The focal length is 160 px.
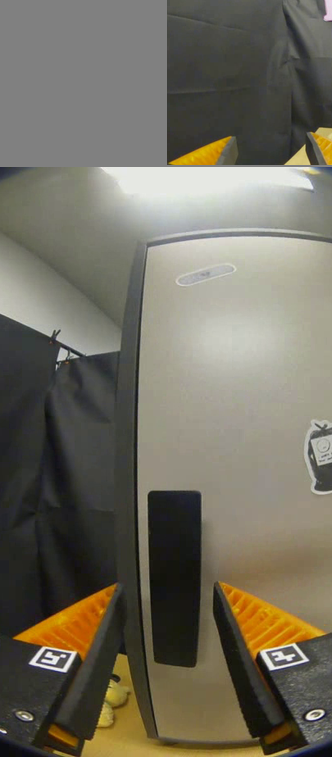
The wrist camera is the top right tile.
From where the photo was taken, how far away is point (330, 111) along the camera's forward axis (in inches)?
47.41

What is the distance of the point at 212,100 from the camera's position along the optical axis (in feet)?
2.83

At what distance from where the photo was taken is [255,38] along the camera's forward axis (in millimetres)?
1085

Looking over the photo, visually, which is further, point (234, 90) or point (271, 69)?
point (271, 69)

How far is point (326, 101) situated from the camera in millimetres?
1215

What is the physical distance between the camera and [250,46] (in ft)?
3.46

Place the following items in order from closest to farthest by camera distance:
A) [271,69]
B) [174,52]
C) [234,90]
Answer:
[174,52] → [234,90] → [271,69]

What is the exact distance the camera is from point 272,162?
121.5 centimetres

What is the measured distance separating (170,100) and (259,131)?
66.6 cm

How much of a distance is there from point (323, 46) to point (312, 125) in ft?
2.62

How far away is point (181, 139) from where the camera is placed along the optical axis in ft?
2.38

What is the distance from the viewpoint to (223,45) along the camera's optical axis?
2.947 ft

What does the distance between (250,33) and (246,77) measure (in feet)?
1.12

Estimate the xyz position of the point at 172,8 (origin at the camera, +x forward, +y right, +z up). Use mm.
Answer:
(647, -393, 383)

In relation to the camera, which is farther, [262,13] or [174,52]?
[262,13]

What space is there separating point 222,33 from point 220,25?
0.170 feet

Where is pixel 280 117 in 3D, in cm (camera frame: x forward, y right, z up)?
(125.8, 24.0, -32.1)

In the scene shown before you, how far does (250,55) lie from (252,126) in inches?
21.61

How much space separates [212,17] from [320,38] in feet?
3.06

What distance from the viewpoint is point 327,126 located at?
123.6 centimetres

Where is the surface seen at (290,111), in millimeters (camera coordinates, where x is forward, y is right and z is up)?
(1341, 343, -287)

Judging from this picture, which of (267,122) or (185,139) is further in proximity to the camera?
(267,122)

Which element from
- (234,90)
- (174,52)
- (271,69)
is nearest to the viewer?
(174,52)
